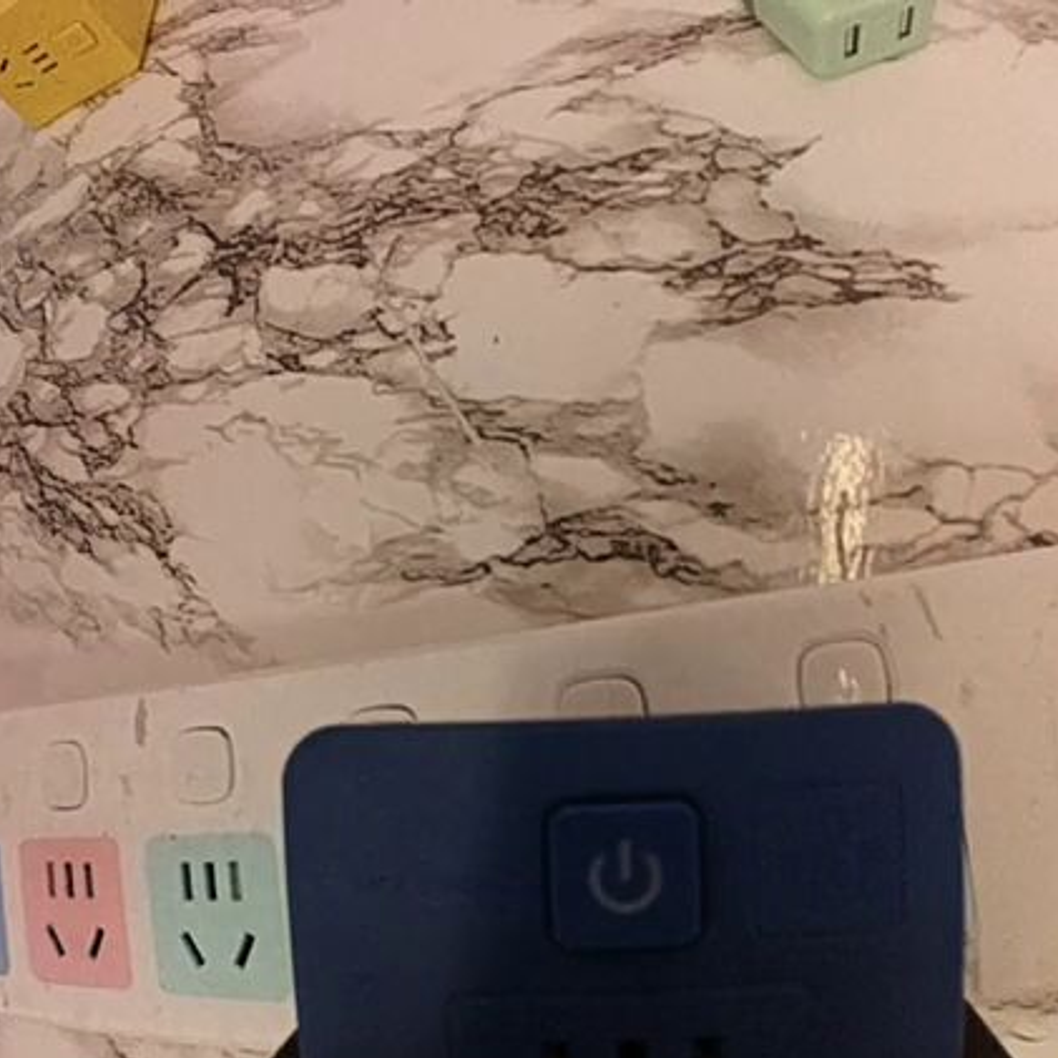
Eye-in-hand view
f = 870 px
The white power strip @ column 1031, row 647 vs the power button @ column 624, row 860, which is nearer the lens? Tell me briefly.
Answer:
The power button, it seems.
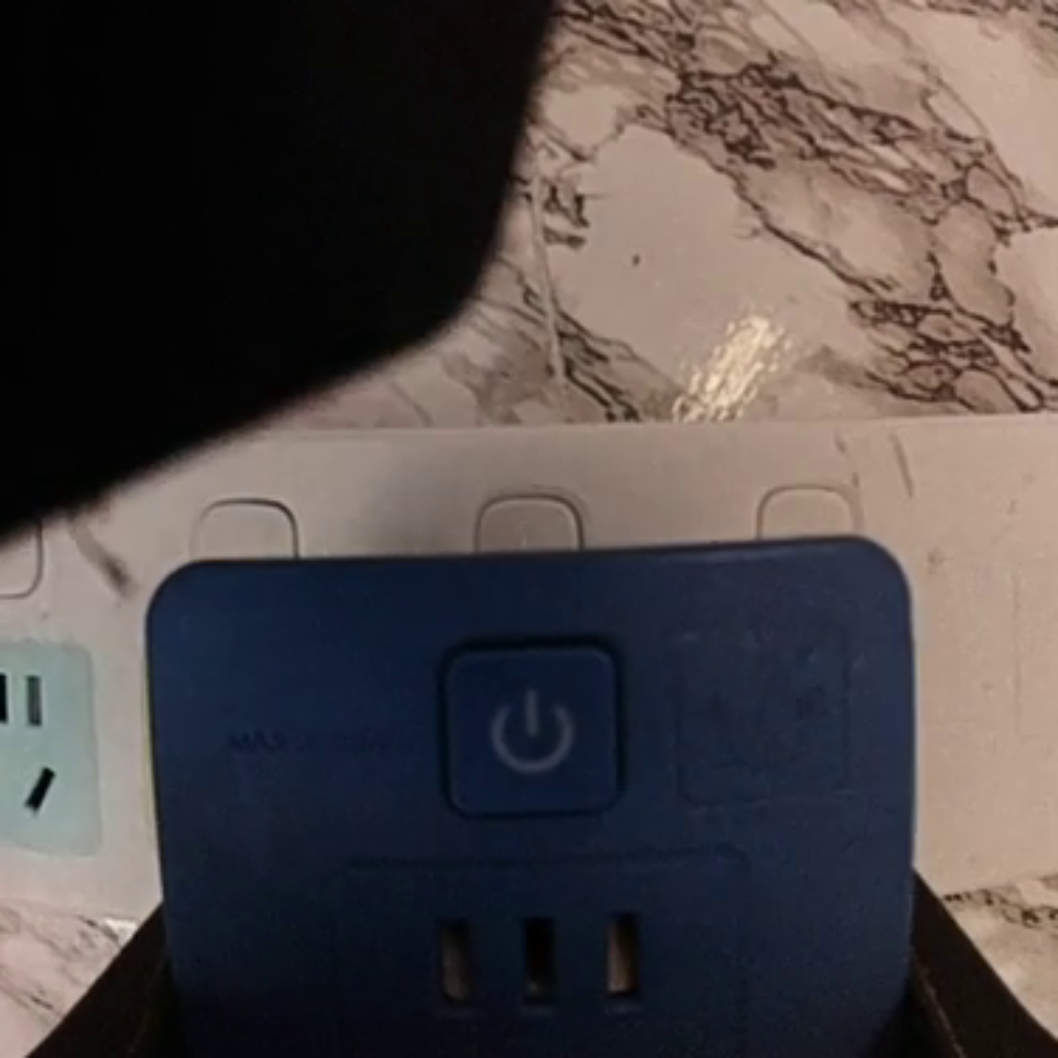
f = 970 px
The power button @ column 530, row 710 vs the white power strip @ column 997, row 510, which is nearer the lens? Tell me briefly.
Answer:
The power button, it seems.
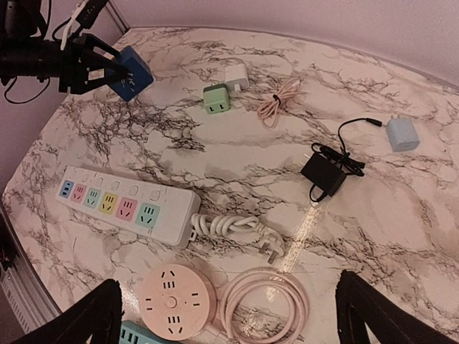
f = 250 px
The black adapter @ column 325, row 175 vs the white plug @ column 237, row 79, which is nearer the lens? Tell me briefly.
Answer:
The black adapter, it seems.
